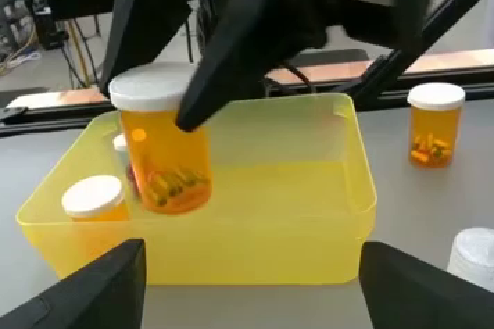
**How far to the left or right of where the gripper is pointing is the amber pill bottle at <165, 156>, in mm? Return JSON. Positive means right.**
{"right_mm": -33}

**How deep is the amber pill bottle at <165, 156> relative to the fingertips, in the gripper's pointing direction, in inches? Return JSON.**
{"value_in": 3.9}

